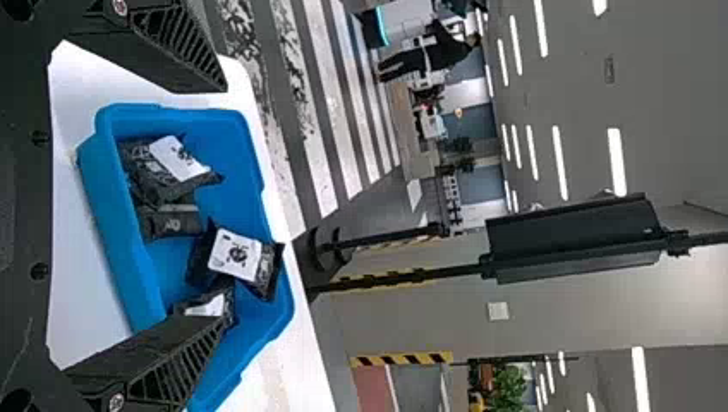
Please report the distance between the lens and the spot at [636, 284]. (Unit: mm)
2303 mm.
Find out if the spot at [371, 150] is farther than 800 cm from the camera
No.
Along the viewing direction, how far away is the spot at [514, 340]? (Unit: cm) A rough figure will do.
256 cm.
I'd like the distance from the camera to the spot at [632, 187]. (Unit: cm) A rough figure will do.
375 cm.
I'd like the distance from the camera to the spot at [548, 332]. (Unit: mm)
2495 mm.
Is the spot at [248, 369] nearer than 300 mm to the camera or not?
No.
